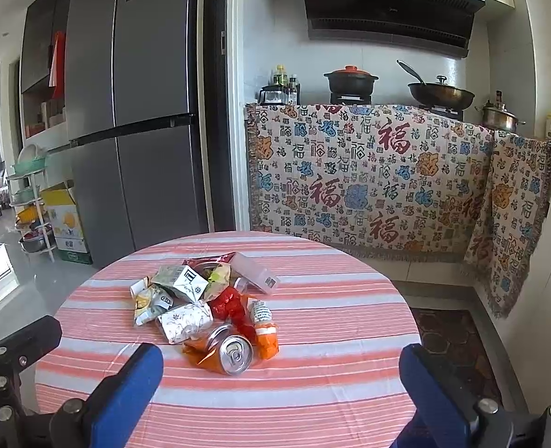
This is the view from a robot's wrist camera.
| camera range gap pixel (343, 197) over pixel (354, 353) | 71 cm |
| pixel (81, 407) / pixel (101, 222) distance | 152 cm |
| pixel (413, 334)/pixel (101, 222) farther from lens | pixel (101, 222) |
